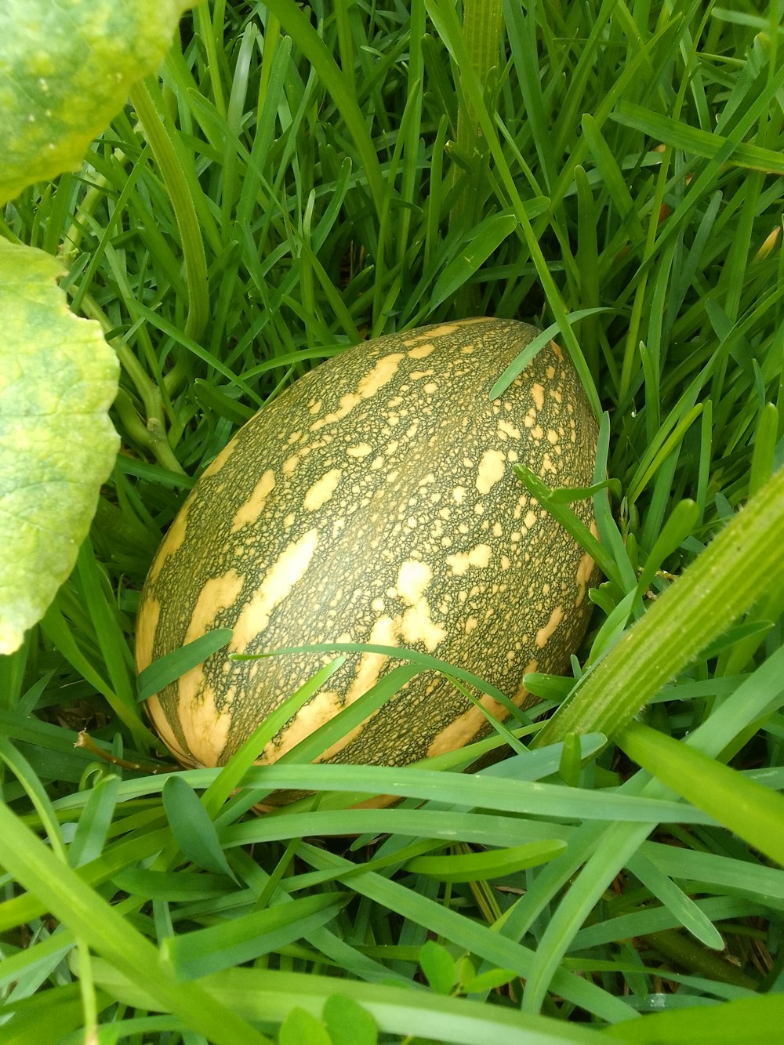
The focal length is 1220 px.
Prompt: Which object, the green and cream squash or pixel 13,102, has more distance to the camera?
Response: Between the green and cream squash and pixel 13,102, the object deeper in the scene is the green and cream squash.

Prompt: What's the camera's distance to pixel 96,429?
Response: The camera sees pixel 96,429 at a depth of 0.354 m.

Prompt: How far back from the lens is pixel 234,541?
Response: Relative to the camera, pixel 234,541 sits at a depth of 0.464 m.

